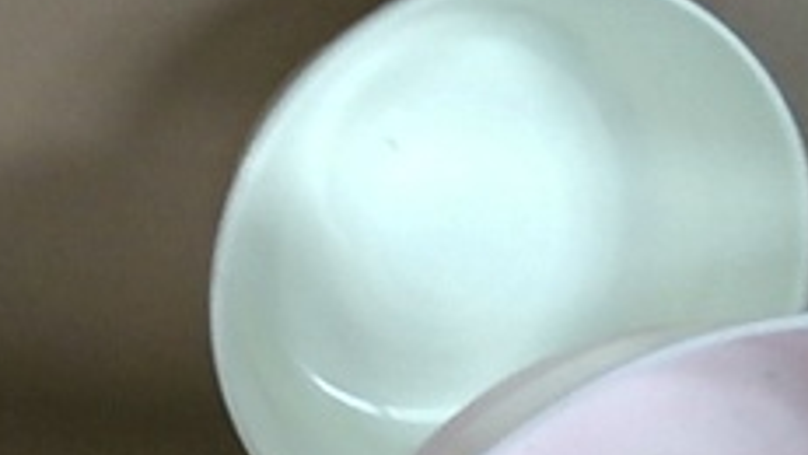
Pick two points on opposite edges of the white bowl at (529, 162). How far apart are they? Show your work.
Physical span ≈ 11.6 cm
Edges: (215, 350), (764, 71)
Apparent span = sqrt((764 - 215)^2 + (350 - 71)^2) = 616 px
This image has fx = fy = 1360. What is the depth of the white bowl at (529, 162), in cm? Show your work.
Distance from the camera = focal length * physical span / apparent span = 1360 * 11.6 / 616 = 25.6 cm
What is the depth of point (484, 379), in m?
0.28
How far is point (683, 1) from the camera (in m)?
0.25
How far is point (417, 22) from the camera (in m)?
0.26
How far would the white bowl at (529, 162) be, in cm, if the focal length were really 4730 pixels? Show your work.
Distance from the camera = focal length * physical span / apparent span = 4730 * 11.6 / 616 = 89.1 cm
